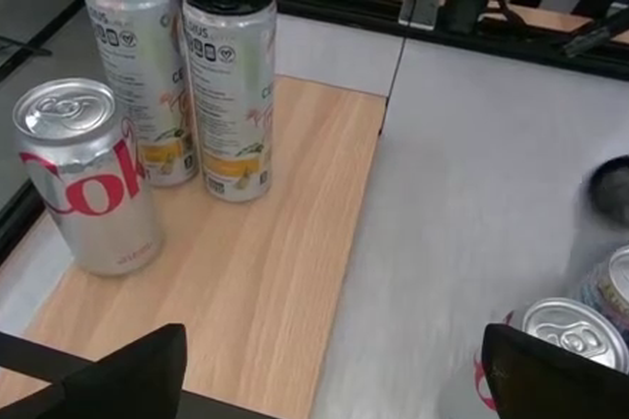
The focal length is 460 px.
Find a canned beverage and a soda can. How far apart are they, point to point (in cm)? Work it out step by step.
Canned beverage: pixel (76, 137), depth ≈ 24.4 cm
Soda can: pixel (559, 321), depth ≈ 24.7 cm
Gap across the image ≈ 27.6 cm
Depth gap = 24.7 − 24.4 = 0.3 cm
Straight-line distance = √(gap across the image² + depth gap²) = √(27.6² + 0.3²) = 27.6 cm
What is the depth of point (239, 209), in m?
0.377
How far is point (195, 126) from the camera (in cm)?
36.8
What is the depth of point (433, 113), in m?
0.548
